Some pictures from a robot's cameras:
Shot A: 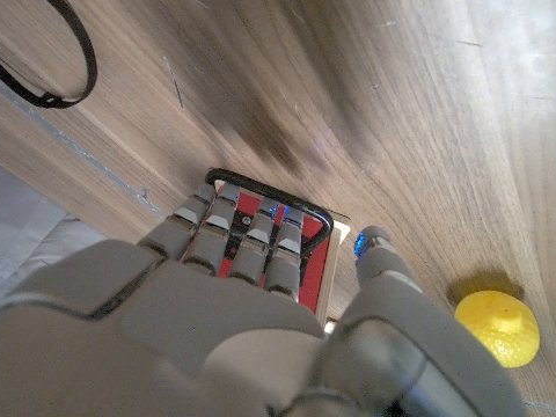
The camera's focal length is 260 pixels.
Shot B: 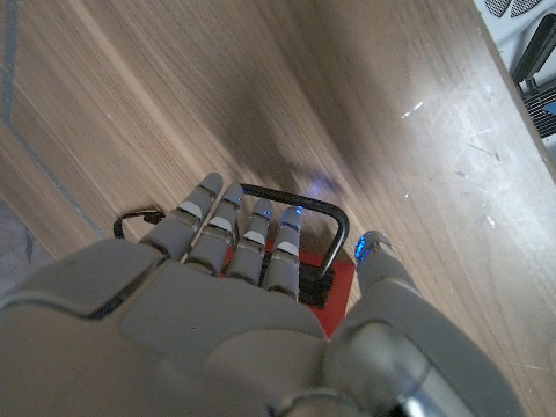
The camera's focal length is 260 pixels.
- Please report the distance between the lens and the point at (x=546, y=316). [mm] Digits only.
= 190
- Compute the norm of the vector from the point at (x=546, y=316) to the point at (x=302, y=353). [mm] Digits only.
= 222
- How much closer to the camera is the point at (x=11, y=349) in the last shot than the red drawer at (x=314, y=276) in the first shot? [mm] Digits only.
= 176
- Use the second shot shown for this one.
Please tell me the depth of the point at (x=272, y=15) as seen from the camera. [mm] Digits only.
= 171
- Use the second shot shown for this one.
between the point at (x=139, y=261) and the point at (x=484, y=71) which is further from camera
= point at (x=484, y=71)
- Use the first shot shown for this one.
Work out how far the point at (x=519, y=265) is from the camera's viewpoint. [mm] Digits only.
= 228
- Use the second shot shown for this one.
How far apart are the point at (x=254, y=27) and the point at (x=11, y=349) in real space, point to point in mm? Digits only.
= 196
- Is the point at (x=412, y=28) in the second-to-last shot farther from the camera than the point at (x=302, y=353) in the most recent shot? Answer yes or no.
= yes
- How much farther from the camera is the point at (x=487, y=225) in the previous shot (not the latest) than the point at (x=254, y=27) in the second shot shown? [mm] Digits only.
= 29
